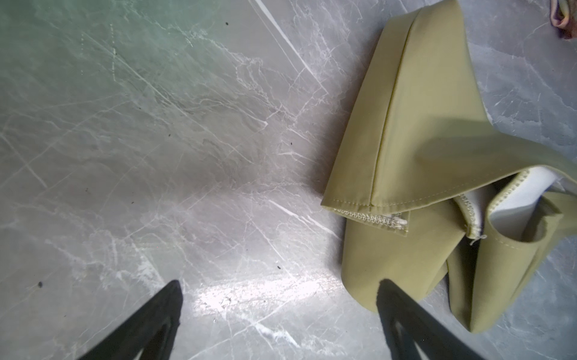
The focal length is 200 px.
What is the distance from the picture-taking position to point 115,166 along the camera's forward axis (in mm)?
156

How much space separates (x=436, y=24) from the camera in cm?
16.3

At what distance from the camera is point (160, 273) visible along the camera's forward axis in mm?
165

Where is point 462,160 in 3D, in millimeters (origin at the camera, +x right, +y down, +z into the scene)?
(141, -12, 157)

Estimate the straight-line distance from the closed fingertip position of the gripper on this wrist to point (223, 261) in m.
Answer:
0.10

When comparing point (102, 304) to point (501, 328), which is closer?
point (102, 304)

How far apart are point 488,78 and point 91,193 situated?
441mm

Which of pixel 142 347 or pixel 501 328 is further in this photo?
pixel 501 328

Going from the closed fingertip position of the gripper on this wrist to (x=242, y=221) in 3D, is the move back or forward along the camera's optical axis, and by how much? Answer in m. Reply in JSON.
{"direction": "forward", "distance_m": 0.086}

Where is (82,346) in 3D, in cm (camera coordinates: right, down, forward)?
(-15.0, 12.1, 15.2)

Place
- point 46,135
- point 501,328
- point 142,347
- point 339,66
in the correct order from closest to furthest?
point 142,347 < point 46,135 < point 339,66 < point 501,328

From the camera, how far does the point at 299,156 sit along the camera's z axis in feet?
0.64

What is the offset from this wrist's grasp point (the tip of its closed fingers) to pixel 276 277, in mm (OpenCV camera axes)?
(-4, 38, 95)

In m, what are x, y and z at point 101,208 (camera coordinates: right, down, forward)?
(-0.137, 0.023, 0.154)

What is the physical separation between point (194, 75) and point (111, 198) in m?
0.11

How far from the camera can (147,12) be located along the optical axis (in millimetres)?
161

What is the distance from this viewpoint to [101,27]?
0.15m

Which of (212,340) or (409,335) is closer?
(409,335)

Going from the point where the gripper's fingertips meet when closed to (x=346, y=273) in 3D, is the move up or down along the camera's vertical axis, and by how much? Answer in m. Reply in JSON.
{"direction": "down", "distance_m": 0.034}

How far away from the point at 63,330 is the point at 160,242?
0.09m

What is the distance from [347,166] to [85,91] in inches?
8.21

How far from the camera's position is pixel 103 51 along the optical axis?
15.4 cm

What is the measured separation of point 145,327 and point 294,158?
0.495 ft

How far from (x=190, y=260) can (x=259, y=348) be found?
0.10 m

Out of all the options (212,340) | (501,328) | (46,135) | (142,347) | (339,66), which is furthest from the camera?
(501,328)

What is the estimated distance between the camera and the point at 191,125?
0.17 metres

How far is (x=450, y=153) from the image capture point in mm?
166
